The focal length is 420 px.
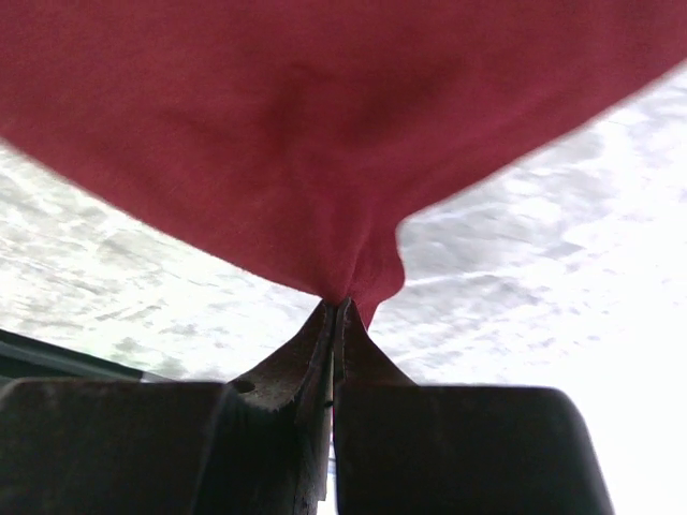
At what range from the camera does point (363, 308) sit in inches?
7.82

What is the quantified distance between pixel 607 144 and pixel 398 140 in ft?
0.289

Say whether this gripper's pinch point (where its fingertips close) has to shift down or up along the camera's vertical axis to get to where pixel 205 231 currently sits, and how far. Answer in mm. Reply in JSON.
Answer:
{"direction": "up", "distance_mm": 28}

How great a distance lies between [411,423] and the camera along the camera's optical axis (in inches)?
1.26

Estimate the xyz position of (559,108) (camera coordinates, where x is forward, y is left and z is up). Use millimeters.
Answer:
(146, -72, 51)

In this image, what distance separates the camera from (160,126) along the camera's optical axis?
0.408 feet

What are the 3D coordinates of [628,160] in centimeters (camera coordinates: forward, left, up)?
(17.5, -11.6, 4.0)

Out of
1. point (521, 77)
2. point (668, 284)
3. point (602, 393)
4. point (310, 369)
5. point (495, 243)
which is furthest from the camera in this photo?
point (602, 393)

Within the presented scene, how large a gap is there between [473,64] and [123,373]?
22.0 cm

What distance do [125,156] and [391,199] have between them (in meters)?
0.092

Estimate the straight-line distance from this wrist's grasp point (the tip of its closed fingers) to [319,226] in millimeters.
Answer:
34

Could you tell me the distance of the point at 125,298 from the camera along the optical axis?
0.179 meters

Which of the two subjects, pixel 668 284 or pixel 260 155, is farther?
pixel 668 284

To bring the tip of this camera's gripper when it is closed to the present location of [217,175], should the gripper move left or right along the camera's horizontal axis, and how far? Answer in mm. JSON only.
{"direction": "left", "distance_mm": 40}

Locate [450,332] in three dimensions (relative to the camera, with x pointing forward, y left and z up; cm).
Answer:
(25.8, -6.0, -4.7)

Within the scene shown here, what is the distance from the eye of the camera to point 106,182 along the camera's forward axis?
0.443ft

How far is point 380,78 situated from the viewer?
12.8cm

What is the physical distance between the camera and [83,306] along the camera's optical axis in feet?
0.583

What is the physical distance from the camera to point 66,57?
10.6 centimetres

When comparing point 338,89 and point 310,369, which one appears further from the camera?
point 338,89

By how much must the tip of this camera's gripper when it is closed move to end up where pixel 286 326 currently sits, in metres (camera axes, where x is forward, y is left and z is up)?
(0.069, 0.029, -0.018)

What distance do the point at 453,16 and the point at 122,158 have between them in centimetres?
10.7

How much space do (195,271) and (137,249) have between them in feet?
0.080

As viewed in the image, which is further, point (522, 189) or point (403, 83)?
point (522, 189)

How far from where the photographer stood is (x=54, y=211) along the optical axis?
140 mm

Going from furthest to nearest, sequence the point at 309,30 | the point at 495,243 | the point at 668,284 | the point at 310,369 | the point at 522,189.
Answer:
the point at 668,284, the point at 495,243, the point at 522,189, the point at 309,30, the point at 310,369

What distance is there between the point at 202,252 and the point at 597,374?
0.357 m
